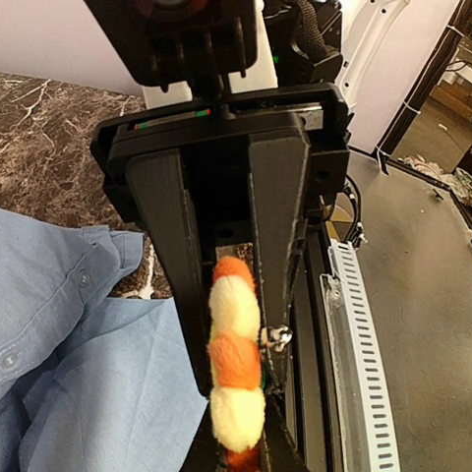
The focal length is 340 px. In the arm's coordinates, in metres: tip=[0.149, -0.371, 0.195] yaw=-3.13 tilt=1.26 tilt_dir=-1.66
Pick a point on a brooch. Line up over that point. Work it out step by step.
Brooch: at (235, 354)
Spot straight below the gripper: (233, 413)
Gap right in the picture ≈ -0.011 m
Gap up in the picture ≈ 0.002 m
Picture right, in the arm's axes = (cos(yaw), sin(yaw)) = (cos(-3.13), sin(-3.13)) = (-1.000, -0.012)
Picture up, in the arm's axes = (-sin(yaw), cos(yaw)) = (0.012, -1.000)
Move = gap right × picture right + gap up × picture up = -0.011 × (-1.000, -0.012) + 0.002 × (0.012, -1.000) = (0.011, -0.002) m
New position = tip + move = (0.149, -0.371) + (0.011, -0.002) = (0.160, -0.373) m
Distance to move = √(0.011² + (-0.002)²) = 0.011 m
Lined up before moving (within 0.02 m)? 0.011 < 0.02, so yes
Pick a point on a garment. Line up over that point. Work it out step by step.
Garment: at (34, 354)
Spot straight below the gripper: (233, 413)
Gap right in the picture ≈ -0.092 m
Gap up in the picture ≈ 0.044 m
Picture right, in the arm's axes = (cos(yaw), sin(yaw)) = (cos(-3.13), sin(-3.13)) = (-1.000, -0.012)
Picture up, in the arm's axes = (-sin(yaw), cos(yaw)) = (0.012, -1.000)
Move = gap right × picture right + gap up × picture up = -0.092 × (-1.000, -0.012) + 0.044 × (0.012, -1.000) = (0.093, -0.043) m
New position = tip + move = (0.149, -0.371) + (0.093, -0.043) = (0.242, -0.414) m
Distance to move = √(0.093² + (-0.043)²) = 0.102 m
Lined up before moving (within 0.02 m)? 0.102 ≥ 0.02, so no
